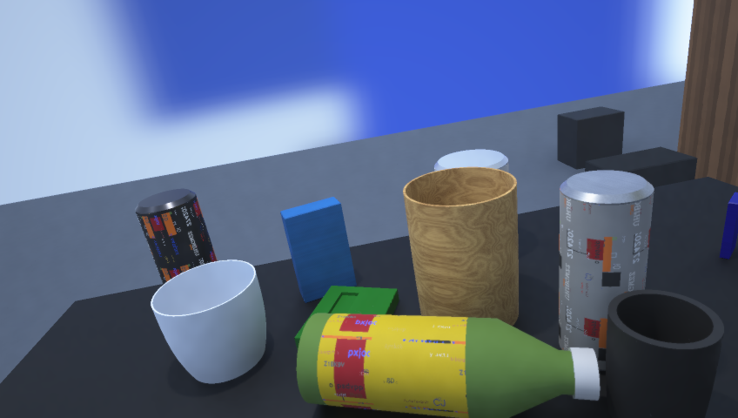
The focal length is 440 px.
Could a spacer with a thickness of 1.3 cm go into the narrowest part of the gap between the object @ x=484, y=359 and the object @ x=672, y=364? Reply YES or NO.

NO.

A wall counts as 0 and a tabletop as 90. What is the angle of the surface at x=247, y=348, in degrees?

10

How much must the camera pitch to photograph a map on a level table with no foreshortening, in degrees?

68

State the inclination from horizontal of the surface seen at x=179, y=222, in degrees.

90

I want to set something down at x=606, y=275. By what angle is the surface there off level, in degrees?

90

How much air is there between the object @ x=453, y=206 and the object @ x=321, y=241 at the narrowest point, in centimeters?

7.8

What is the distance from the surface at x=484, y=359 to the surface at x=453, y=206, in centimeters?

10.6

